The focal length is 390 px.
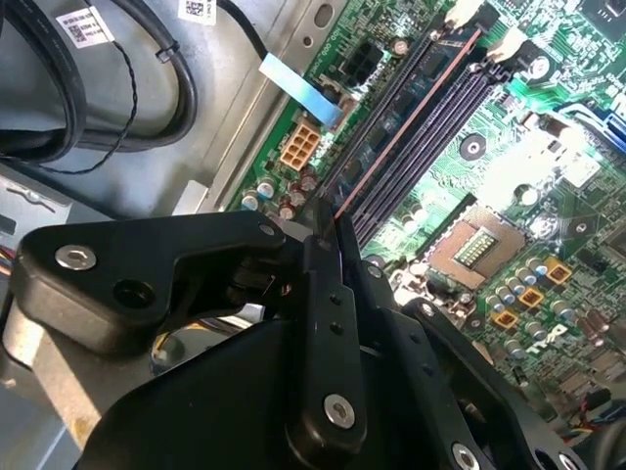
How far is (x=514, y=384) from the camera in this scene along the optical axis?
248 mm

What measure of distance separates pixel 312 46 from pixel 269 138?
0.140 ft

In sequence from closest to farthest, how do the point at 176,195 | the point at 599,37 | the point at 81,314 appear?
the point at 81,314
the point at 599,37
the point at 176,195

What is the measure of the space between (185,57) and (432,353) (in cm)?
15.6

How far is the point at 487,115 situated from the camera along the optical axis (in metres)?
0.17

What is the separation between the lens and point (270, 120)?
0.580 feet

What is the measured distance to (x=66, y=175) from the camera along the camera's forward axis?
19.2 cm

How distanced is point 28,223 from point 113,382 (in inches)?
4.49

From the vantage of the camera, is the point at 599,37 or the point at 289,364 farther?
the point at 599,37

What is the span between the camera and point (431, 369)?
83 millimetres

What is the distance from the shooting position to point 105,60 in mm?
169

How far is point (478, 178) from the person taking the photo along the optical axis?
181mm

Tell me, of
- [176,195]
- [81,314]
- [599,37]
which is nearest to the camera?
[81,314]

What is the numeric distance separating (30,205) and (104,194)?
0.06m

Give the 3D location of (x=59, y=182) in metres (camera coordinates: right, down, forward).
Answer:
(-0.128, -0.026, 0.193)

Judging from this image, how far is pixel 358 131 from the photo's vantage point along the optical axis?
166 millimetres

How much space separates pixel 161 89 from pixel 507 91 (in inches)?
6.00

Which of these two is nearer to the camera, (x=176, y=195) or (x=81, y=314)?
(x=81, y=314)

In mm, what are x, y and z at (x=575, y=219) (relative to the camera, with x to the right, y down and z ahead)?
(132, -7, 192)

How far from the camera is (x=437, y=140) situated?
6.60 inches

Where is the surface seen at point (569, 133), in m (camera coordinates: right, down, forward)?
(0.111, -0.043, 0.165)

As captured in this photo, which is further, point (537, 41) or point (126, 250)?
point (537, 41)

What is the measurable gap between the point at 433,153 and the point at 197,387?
0.14 metres
